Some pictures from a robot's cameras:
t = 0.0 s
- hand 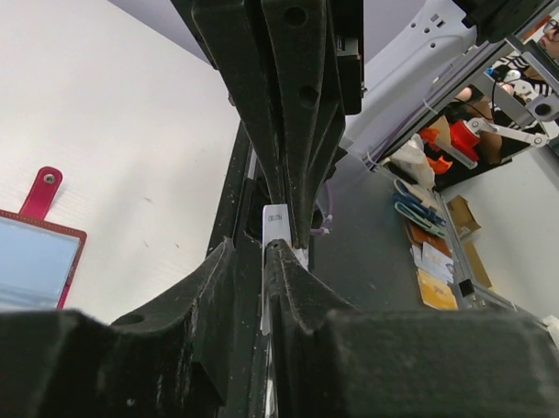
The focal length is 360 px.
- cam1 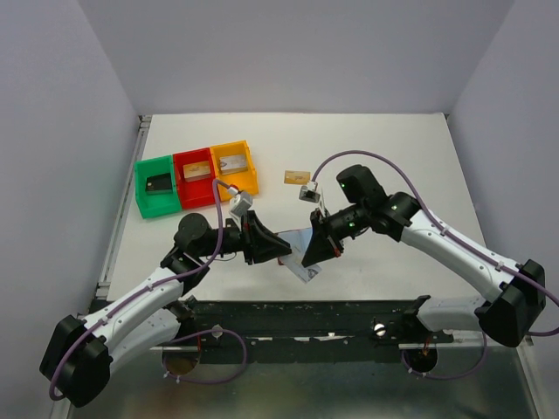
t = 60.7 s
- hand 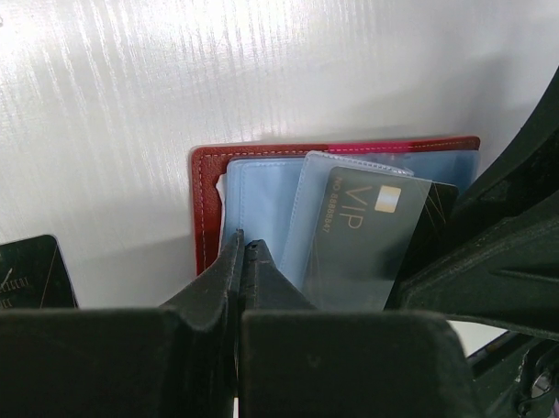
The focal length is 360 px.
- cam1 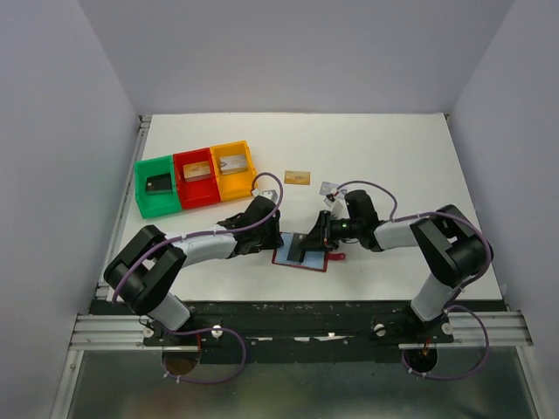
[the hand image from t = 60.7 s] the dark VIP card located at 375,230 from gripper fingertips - 5.2 cm.
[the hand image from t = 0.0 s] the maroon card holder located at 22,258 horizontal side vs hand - Left.
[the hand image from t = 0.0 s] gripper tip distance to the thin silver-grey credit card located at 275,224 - 2.8 cm.
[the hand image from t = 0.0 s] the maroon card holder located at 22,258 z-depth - 30.3 cm.
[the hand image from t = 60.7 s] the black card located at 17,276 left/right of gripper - Left.
